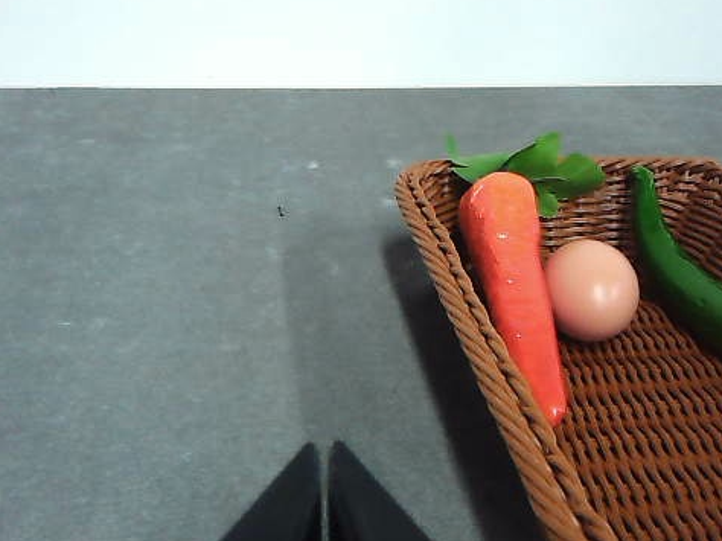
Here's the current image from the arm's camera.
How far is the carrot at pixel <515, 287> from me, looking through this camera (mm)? The camera is 311 mm from the carrot at pixel <515, 287>.
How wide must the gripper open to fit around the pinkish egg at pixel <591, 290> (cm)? I'd say 4.1 cm.
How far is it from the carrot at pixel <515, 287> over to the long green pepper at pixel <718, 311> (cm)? 9.7 cm or so.
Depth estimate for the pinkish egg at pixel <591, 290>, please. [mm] 315 mm from the camera.
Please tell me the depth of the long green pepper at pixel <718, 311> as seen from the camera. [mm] 322 mm.
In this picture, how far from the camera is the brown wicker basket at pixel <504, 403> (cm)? About 22.2 cm.
